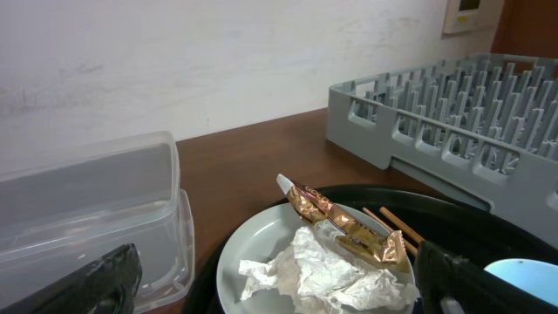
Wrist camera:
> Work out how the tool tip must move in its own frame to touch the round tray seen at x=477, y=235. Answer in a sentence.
You'd move 0.225 m to the right, 0.147 m down and 0.177 m forward.
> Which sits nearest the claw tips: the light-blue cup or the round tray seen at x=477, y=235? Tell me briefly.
That's the light-blue cup.
